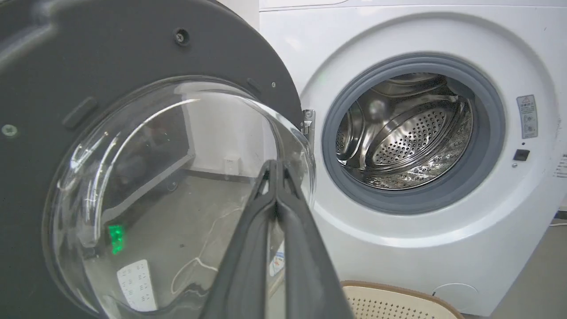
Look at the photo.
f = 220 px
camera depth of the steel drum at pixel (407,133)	74.9 cm
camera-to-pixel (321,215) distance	52.0 cm
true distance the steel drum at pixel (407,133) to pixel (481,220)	37.8 cm
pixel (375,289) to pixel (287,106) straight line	47.7 cm
